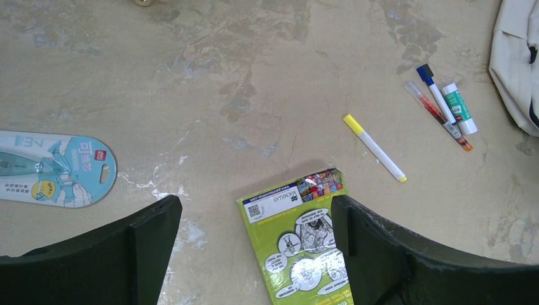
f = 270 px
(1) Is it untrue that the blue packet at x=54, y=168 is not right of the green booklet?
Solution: no
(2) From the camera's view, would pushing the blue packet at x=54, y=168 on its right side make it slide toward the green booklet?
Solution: no
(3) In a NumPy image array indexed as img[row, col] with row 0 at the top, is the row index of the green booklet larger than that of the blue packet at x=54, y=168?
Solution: yes
